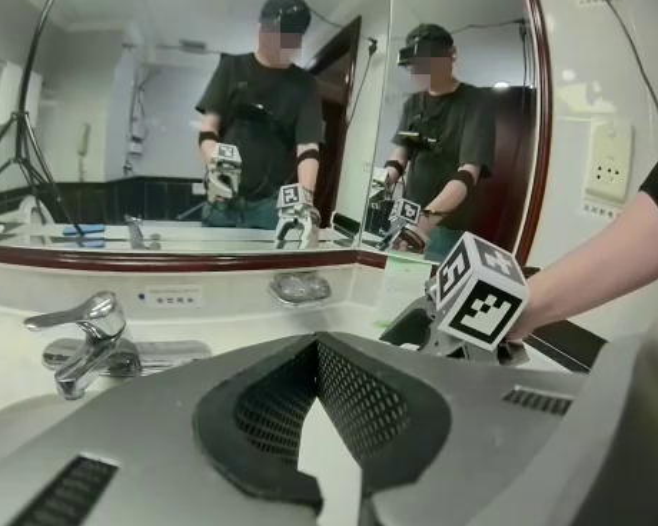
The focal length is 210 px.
<question>is pixel column 326, row 62 closer than 57 cm to the camera
(yes/no)</question>
<answer>No</answer>
<question>Which one's nearer, pixel column 155, row 216 or pixel column 399, row 288?</question>
<answer>Pixel column 399, row 288</answer>
<question>Find the depth of pixel column 355, row 263.</question>
<answer>47.5 cm</answer>
<question>Could you figure out which of pixel column 381, row 295 and pixel column 435, row 325 is farther away?</question>
<answer>Pixel column 381, row 295</answer>
